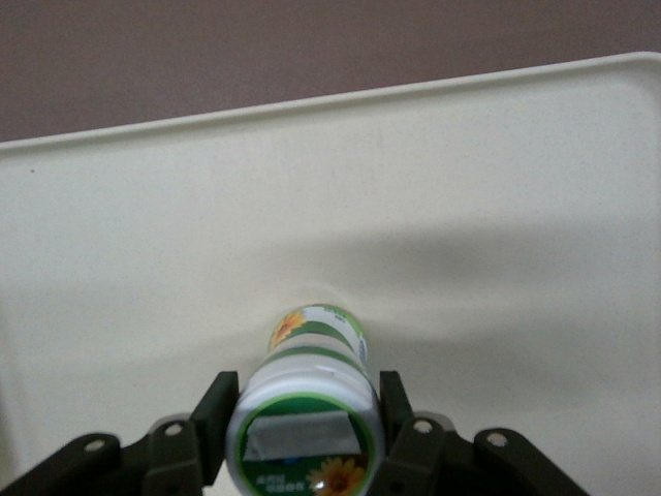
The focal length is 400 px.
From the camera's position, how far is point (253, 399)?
128 millimetres

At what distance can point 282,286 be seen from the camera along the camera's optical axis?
8.30 inches

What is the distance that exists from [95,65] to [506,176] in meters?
0.216

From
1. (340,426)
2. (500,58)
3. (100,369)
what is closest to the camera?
(340,426)

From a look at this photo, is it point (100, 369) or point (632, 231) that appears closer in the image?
point (632, 231)

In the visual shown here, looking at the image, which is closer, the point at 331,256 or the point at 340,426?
the point at 340,426

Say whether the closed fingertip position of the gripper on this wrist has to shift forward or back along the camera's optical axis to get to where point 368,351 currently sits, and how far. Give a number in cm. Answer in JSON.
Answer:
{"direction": "forward", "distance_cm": 5.9}

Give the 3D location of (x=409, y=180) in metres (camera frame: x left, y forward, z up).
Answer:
(-0.037, 0.201, 0.034)

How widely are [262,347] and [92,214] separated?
115 millimetres

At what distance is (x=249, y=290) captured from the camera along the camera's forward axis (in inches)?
8.34

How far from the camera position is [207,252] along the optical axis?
0.688 ft

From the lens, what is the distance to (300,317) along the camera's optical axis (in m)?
0.194

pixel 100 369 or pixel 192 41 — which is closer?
pixel 192 41

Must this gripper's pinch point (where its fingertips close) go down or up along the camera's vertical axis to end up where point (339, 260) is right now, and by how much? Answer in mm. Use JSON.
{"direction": "up", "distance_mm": 47}

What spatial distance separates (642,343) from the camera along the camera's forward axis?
207 millimetres

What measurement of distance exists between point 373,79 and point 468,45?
4.9 cm

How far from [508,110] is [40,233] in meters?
0.251

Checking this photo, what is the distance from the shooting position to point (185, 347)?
0.713ft

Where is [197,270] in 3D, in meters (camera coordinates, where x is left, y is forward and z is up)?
(0.073, 0.211, -0.012)

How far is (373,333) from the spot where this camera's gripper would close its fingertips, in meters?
0.065

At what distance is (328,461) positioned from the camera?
0.130 m

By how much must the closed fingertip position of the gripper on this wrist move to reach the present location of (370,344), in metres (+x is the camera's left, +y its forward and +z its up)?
(-0.028, 0.058, 0.002)

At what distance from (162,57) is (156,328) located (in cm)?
14.1

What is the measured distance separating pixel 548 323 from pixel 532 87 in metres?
0.120

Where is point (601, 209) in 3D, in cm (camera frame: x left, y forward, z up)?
(-13.4, 19.9, 2.0)

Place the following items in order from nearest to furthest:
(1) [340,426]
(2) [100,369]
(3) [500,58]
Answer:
(1) [340,426], (3) [500,58], (2) [100,369]

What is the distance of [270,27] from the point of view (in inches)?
7.68
